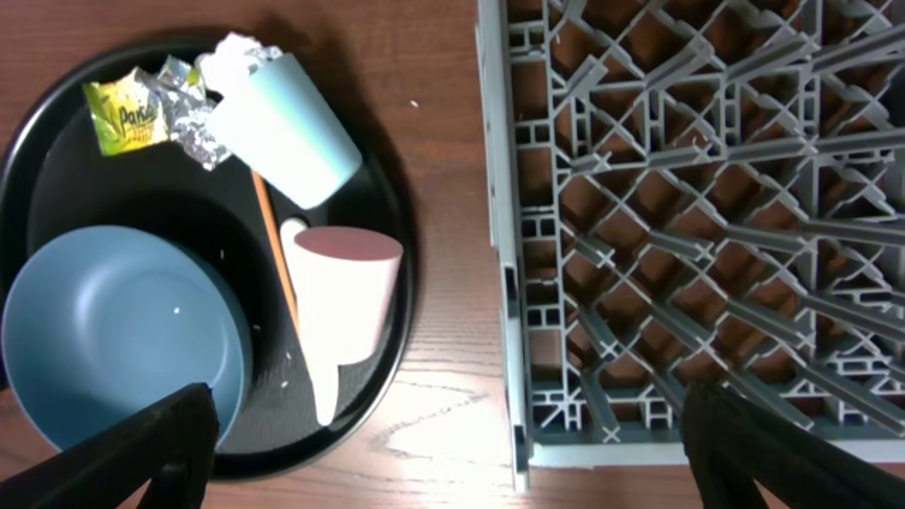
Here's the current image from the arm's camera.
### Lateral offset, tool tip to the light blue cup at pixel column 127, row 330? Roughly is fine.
left: 28 centimetres

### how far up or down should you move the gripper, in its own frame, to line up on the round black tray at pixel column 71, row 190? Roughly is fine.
down: 4 centimetres

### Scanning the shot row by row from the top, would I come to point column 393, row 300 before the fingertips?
yes

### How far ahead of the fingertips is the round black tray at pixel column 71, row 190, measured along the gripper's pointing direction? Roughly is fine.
30 centimetres

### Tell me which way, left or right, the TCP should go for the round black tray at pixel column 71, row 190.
left

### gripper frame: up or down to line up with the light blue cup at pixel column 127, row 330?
down

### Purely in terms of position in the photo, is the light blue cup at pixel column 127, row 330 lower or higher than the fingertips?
higher

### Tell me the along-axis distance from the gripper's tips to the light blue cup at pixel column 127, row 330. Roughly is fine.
26 centimetres

